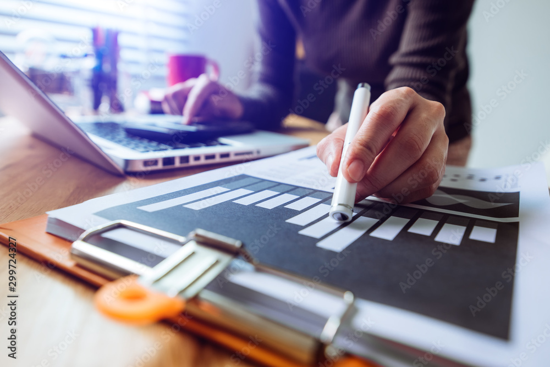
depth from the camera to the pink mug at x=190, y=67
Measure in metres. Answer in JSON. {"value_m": 0.93}
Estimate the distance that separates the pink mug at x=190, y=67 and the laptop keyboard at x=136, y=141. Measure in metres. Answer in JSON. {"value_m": 0.49}
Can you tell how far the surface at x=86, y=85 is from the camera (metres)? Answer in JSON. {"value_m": 0.89}
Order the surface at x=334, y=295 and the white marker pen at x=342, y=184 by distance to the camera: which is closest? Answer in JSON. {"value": "surface at x=334, y=295"}
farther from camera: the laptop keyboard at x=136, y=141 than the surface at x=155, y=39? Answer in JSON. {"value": false}
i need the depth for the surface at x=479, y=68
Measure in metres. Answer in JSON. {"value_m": 1.25}
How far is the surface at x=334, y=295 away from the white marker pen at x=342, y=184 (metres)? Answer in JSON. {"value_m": 0.12}
